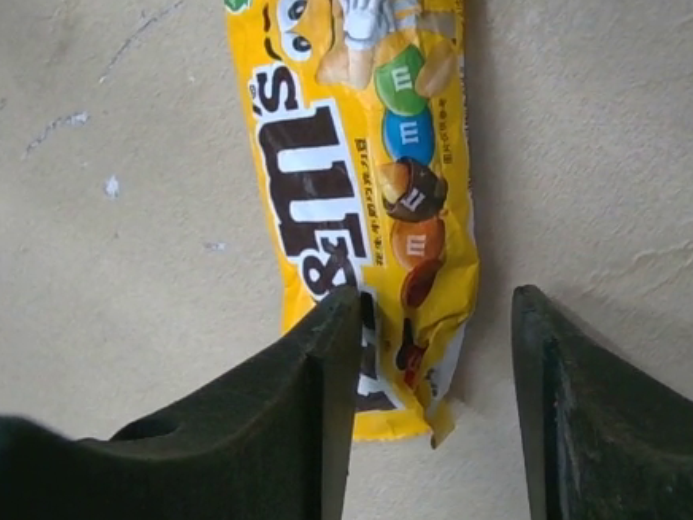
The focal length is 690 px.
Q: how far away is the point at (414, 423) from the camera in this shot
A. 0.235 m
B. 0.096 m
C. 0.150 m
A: C. 0.150 m
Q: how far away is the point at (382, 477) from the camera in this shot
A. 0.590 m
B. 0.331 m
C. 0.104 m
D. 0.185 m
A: D. 0.185 m
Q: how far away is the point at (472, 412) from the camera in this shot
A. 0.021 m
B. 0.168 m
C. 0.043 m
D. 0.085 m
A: B. 0.168 m
